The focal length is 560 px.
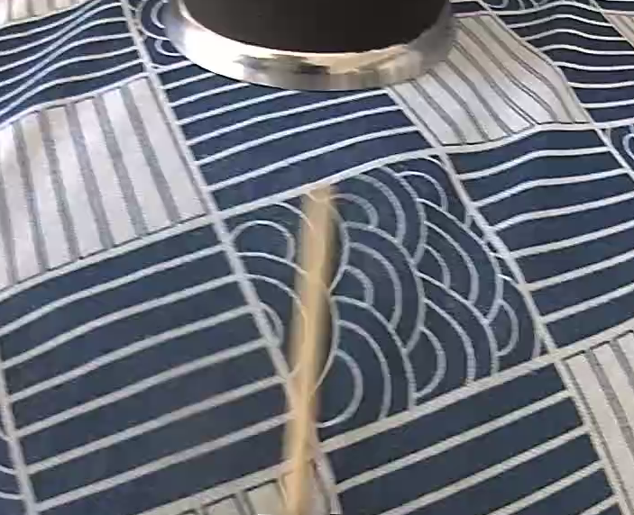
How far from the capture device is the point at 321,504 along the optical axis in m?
0.121

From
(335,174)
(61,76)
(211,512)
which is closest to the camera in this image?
(211,512)

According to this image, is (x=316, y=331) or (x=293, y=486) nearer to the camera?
(x=293, y=486)

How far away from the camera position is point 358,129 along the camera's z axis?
182mm

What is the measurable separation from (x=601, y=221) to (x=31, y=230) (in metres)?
0.183

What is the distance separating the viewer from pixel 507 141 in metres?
0.184

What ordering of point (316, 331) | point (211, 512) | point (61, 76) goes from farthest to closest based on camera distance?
point (61, 76)
point (316, 331)
point (211, 512)

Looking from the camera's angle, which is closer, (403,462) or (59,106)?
(403,462)

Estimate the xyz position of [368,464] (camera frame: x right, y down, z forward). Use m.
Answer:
(0.013, 0.049, 0.126)

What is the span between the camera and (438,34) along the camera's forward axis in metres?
0.203

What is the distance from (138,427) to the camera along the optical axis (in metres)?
0.128

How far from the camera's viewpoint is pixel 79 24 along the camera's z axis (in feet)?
0.699

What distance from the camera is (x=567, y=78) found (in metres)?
0.207

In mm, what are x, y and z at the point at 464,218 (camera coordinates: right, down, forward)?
(44, -13, 165)

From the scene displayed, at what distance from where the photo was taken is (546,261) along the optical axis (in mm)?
160

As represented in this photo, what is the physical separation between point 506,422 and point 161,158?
129 millimetres

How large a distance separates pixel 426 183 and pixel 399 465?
87 mm

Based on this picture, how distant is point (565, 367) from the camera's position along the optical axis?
14.2 centimetres

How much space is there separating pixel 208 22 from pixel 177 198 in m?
0.075

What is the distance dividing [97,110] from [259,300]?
0.098m

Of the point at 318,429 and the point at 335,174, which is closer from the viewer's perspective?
the point at 318,429

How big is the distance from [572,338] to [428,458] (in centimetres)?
5.7

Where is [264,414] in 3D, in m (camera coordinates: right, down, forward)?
(-0.013, 0.038, 0.132)
